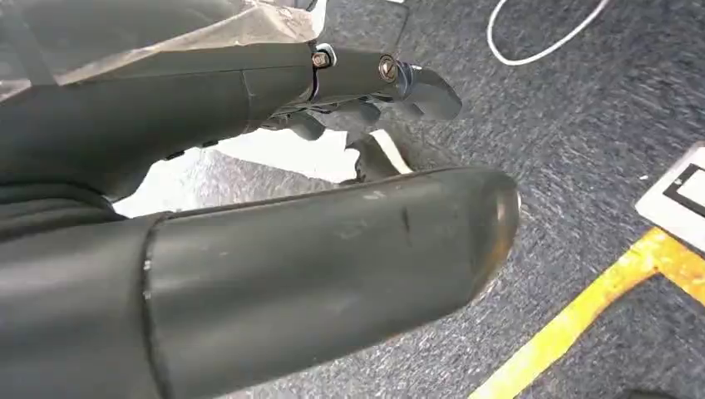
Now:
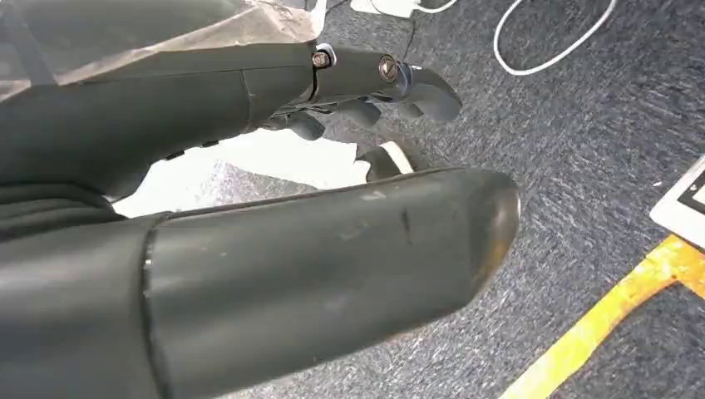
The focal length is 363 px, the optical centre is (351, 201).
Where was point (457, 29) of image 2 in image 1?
[451, 16]
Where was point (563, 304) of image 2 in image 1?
[548, 293]
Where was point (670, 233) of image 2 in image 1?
[654, 226]
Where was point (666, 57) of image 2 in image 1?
[657, 51]
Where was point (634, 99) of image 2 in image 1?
[625, 92]
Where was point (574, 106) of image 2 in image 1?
[566, 98]
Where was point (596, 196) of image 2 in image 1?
[584, 188]
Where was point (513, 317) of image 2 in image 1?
[500, 306]
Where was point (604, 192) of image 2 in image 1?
[592, 184]
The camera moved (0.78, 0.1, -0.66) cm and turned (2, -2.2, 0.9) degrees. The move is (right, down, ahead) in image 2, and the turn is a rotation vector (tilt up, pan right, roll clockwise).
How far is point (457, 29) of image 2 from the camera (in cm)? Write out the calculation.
Match in image 1: (451, 16)
Lens distortion: small
With the camera's turn undone = (451, 16) rotated by (-2, 2.2, -0.9) degrees = (461, 28)
Shift in x = 461 - 457 = 4 px, too small to triangulate
Estimated depth ≈ 86.5 cm
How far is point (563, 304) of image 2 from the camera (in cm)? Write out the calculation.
Match in image 1: (548, 293)
Lens distortion: small
With the camera's turn undone = (548, 293) rotated by (-2, 2.2, -0.9) degrees = (570, 305)
Shift in x = 570 - 563 = 7 px, too small to triangulate
Estimated depth ≈ 58.9 cm
